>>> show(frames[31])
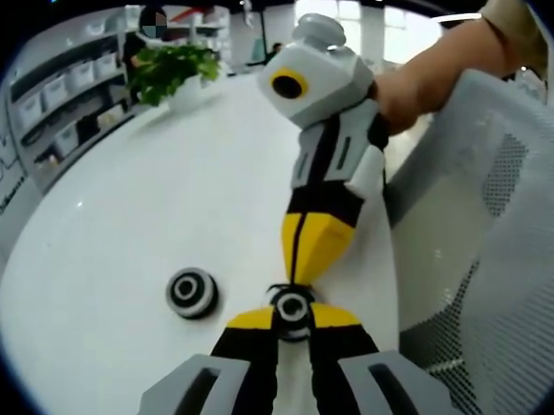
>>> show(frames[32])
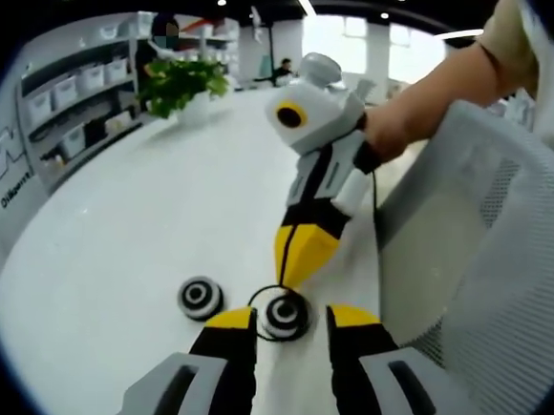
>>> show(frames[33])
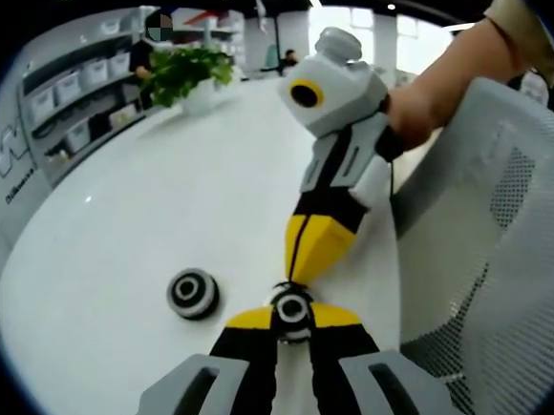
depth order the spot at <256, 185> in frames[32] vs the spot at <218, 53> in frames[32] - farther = the spot at <218, 53> in frames[32]
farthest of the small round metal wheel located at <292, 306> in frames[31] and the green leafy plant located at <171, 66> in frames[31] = the green leafy plant
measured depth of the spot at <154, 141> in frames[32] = 63.9 centimetres
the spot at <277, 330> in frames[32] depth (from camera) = 13.3 centimetres
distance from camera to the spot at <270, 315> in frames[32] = 14.2 centimetres
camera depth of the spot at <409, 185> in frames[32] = 20.9 centimetres
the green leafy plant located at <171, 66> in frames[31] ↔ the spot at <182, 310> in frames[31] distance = 70.8 centimetres
